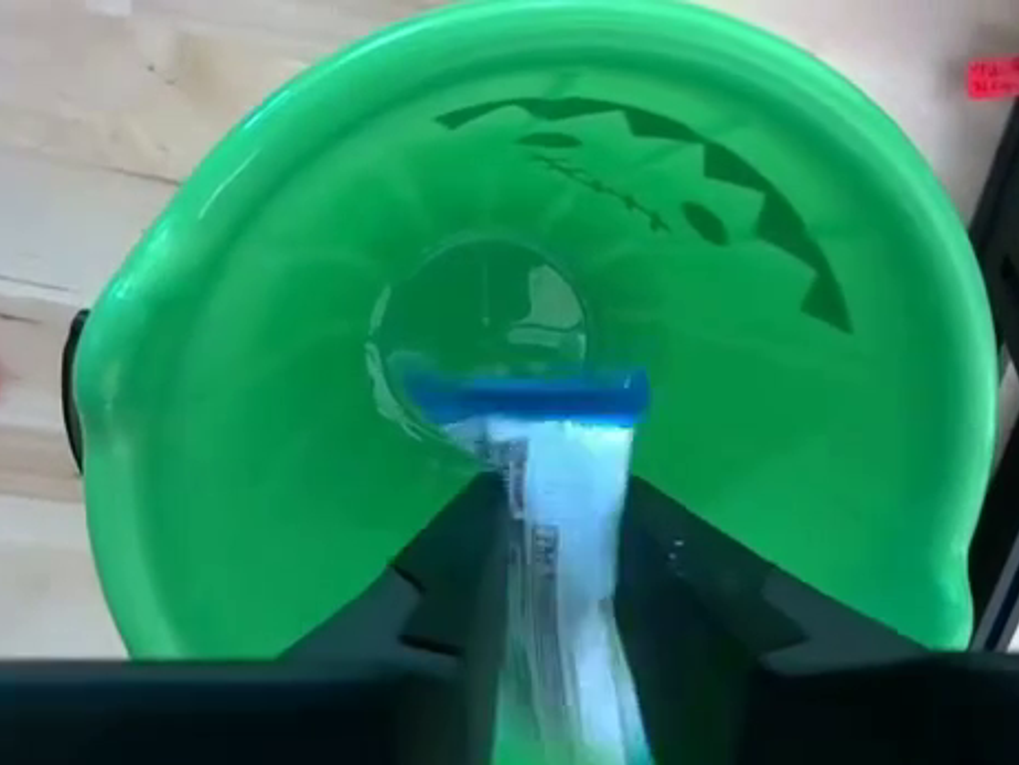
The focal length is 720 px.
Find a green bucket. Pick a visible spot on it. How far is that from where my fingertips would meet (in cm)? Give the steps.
Where the fingertips would meet: at (574, 513), depth: about 10.9 cm
Green bucket: at (561, 186), depth: about 18.2 cm
Forward = object depth - fingertip depth = 18.2 - 10.9 = 7.3 cm
Right of the fingertips: about 0.4 cm
Down from the fingertips: about -7.1 cm
Straight-line distance = sqrt(forward^2 + right^2 + down^2) = sqrt(7.3^2 + 0.4^2 + (-7.1)^2) = 10.2 cm
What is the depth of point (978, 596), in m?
0.307
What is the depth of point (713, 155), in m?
0.144
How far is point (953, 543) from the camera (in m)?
0.149
